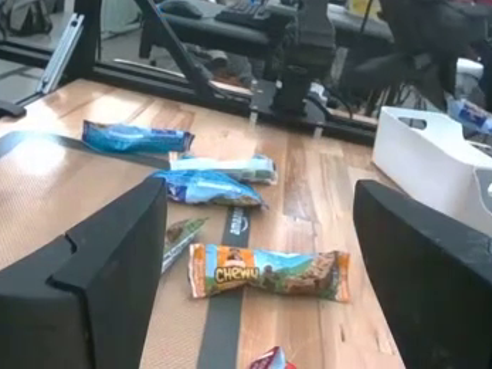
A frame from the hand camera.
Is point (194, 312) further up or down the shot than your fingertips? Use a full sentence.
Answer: In the shot, point (194, 312) appears further down.
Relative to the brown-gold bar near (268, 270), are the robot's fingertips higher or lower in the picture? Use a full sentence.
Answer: In the picture, the robot's fingertips appear higher than the brown-gold bar near (268, 270).
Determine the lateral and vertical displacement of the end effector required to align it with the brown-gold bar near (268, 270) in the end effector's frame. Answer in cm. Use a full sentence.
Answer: The sideways and vertical offset from the gripper's axis to the brown-gold bar near (268, 270) is 2.7 centimetres right and 18.1 centimetres down.
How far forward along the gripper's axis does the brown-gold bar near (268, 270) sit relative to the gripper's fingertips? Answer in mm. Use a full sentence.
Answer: The approach depth from the fingertips to the brown-gold bar near (268, 270) is about 197 millimetres.
